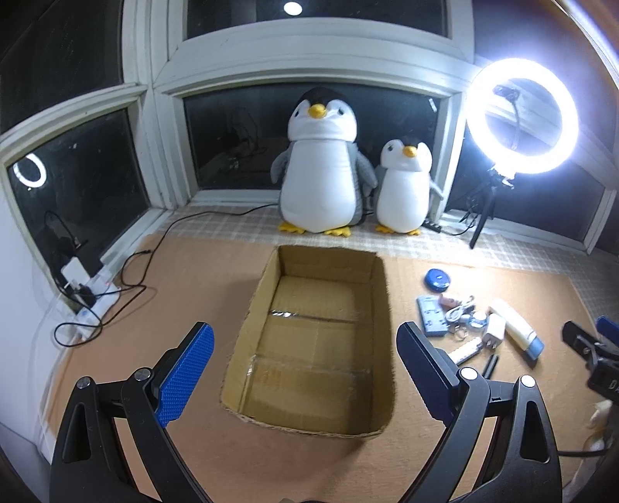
In terms of depth, which comes first from the camera: the spot at (249, 125) or the spot at (224, 361)? Tell me briefly.
=> The spot at (224, 361).
In terms of depth, which comes first from the camera: the spot at (404, 304) or the spot at (178, 240)? Tell me briefly.
=> The spot at (404, 304).
In terms of depth, which comes first from the camera: the spot at (242, 168) or the spot at (467, 157)? Tell me briefly.
=> The spot at (467, 157).
how far away is the spot at (344, 196) from the camera in this shot
Tell me briefly.
=> About 454 millimeters from the camera.
Please compute the straight-line distance between the spot at (242, 168) and the spot at (467, 157). Tell me briefly.
=> About 583 millimeters.
How much is the distance from the spot at (404, 304) to the spot at (178, 240)? Tell me briefly.
=> approx 490 millimeters
Distance from the spot at (344, 196) to the spot at (224, 361)? Tell me briefly.
=> It comes to 362 millimeters.
